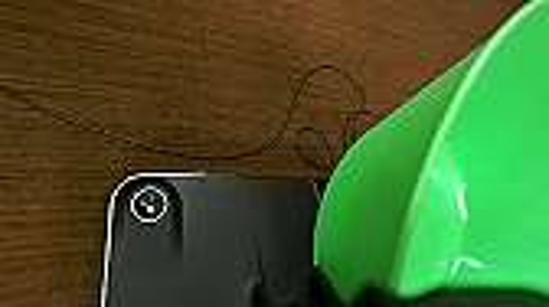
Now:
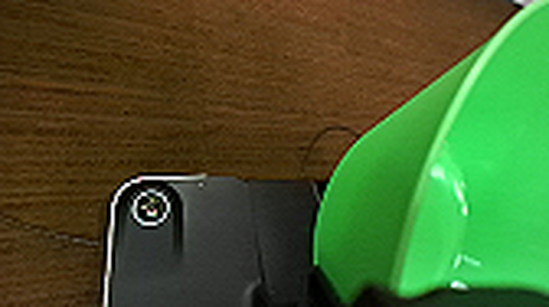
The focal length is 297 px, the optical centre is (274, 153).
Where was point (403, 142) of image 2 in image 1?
on the gripper
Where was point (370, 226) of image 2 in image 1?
on the gripper
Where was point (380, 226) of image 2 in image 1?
on the gripper
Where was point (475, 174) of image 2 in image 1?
moved
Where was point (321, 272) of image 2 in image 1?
on the gripper
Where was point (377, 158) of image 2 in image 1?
on the gripper
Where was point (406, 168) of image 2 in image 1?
on the gripper
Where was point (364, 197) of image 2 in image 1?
on the gripper
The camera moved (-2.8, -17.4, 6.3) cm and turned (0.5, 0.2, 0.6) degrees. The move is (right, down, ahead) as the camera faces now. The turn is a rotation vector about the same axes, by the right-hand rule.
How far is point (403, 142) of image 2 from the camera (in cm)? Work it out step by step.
Match in image 1: it moves with the camera, so can't triangulate
Estimated depth ~ 11.2 cm
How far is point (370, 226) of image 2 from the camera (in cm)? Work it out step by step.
Match in image 1: it moves with the camera, so can't triangulate
Estimated depth ~ 11.1 cm
